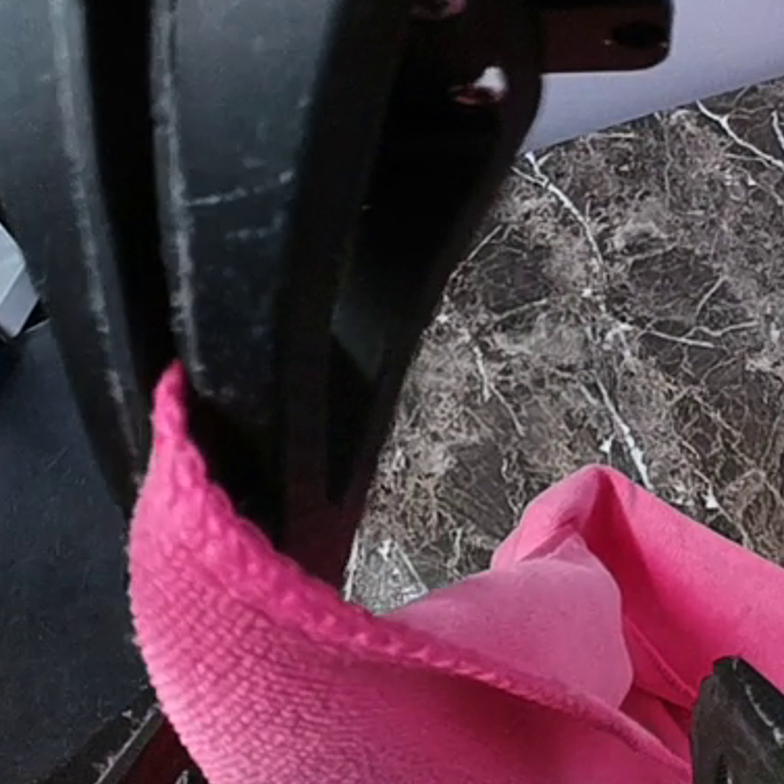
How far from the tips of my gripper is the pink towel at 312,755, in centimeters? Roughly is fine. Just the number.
4
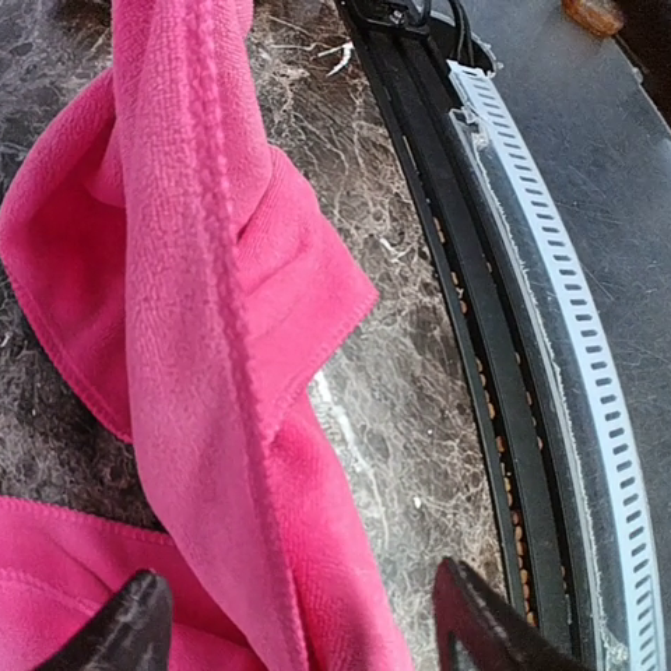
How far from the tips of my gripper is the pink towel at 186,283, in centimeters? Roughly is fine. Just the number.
7
